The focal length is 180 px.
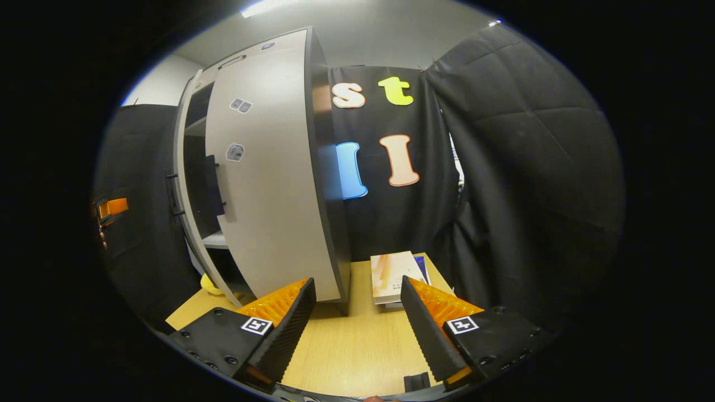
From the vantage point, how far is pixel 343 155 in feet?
2.541

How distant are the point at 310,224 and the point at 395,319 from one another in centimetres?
42.3

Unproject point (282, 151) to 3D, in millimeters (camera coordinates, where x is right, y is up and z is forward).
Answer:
(-146, 117, 303)

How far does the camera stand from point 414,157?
90.1cm

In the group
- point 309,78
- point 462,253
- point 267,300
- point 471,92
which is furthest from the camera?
point 462,253

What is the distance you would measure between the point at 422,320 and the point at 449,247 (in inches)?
40.40

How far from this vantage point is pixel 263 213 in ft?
1.071

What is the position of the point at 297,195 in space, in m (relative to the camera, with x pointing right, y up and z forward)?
(-0.120, 0.022, 0.334)

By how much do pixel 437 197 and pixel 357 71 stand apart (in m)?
1.020

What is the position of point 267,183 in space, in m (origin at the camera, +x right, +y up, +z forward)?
(-0.179, 0.048, 0.313)

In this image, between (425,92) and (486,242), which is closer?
(486,242)

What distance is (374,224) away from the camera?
0.903m

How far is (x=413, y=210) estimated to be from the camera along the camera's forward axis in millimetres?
929

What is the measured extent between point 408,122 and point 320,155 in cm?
77.5

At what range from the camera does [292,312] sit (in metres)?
0.084

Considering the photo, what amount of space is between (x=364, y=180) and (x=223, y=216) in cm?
66.9

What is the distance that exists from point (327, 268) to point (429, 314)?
34.6cm

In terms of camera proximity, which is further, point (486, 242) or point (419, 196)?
point (419, 196)

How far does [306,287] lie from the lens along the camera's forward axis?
0.410ft

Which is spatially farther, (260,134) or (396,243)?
(396,243)

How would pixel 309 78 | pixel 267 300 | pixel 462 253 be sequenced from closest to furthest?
pixel 267 300, pixel 309 78, pixel 462 253

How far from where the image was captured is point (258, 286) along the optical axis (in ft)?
1.243

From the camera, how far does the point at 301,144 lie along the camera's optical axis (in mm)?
309
